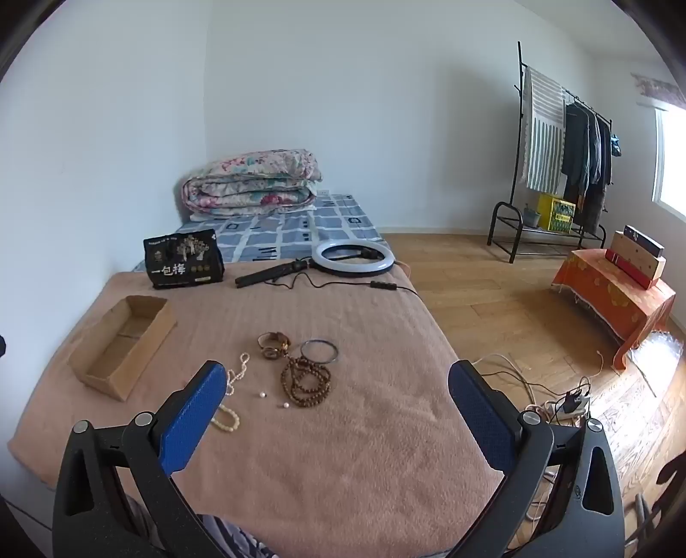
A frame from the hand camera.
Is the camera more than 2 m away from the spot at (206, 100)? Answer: No.
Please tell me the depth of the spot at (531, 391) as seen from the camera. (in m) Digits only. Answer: 0.69
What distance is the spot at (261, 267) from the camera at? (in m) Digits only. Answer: 0.76
